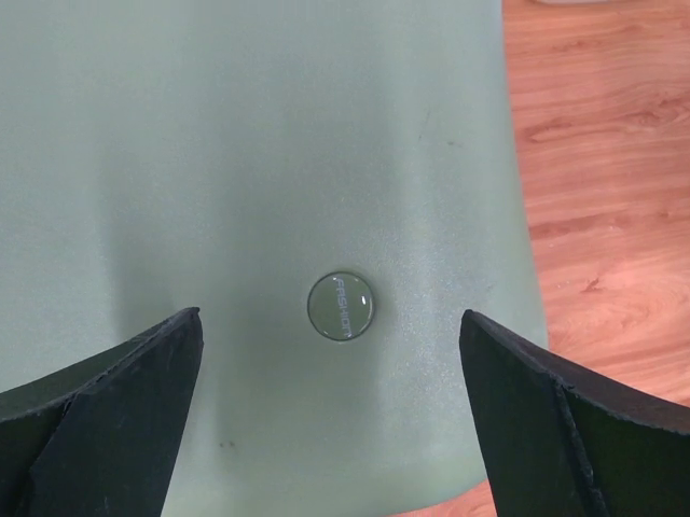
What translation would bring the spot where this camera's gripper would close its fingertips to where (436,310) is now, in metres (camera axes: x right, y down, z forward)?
(0.042, 0.002, 0.040)

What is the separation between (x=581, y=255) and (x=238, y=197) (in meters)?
0.40

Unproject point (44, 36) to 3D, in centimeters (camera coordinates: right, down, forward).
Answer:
(-10.9, -8.1, 16.5)

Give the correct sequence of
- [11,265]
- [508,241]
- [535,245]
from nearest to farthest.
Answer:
1. [11,265]
2. [508,241]
3. [535,245]

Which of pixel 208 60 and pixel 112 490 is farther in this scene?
pixel 208 60

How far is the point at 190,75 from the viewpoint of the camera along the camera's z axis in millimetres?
173

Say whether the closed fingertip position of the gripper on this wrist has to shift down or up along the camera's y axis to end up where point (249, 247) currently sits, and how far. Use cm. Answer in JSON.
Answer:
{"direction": "up", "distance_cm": 2.3}

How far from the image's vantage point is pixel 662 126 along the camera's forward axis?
483 mm

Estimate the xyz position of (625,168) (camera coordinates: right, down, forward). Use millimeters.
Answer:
(284, -91, 474)

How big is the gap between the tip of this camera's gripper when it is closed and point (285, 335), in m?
0.03

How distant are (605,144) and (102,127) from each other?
46.6cm

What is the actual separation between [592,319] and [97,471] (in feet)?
1.58

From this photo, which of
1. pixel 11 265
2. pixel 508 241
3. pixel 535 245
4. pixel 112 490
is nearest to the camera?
pixel 112 490

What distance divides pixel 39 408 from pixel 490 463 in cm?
10.4

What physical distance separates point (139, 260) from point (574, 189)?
426 millimetres

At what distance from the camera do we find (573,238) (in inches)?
18.20

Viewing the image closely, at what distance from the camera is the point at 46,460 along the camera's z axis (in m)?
0.07

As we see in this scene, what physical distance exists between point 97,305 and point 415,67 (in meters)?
0.15

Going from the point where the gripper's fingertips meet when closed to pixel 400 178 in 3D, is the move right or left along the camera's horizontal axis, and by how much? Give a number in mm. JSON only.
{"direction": "right", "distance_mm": 27}

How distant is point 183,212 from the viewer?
0.17 metres

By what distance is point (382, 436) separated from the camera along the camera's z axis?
18.6 centimetres

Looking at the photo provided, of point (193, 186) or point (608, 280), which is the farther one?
point (608, 280)

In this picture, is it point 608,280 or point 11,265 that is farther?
point 608,280

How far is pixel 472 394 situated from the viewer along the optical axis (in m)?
0.14

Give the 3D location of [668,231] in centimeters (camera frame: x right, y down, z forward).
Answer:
(33.4, -2.8, 48.3)

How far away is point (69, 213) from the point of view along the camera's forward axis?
16.6 centimetres

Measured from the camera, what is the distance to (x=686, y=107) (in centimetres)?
48.9
